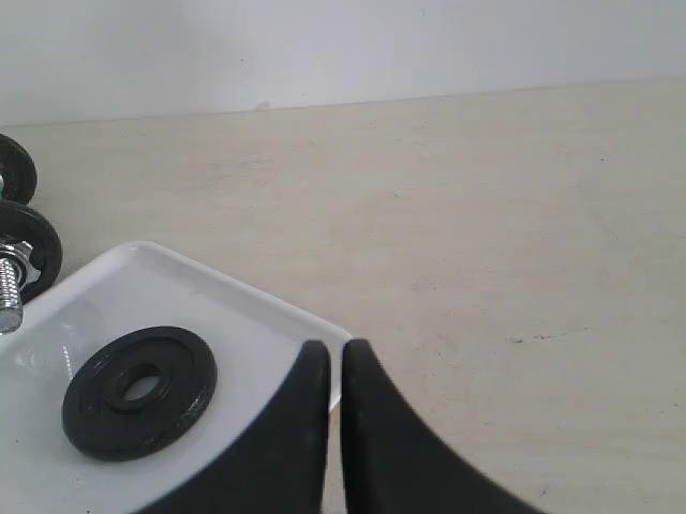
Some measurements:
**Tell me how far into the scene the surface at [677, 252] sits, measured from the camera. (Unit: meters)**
approximately 0.380 m

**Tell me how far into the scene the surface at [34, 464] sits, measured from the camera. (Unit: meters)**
approximately 0.309 m

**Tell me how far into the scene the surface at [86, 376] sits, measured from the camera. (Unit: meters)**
approximately 0.338 m

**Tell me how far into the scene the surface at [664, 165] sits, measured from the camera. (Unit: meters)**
approximately 0.470 m

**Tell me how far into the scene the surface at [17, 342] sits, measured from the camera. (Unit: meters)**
approximately 0.396 m

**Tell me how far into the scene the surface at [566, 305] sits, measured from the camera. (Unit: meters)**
approximately 0.352 m

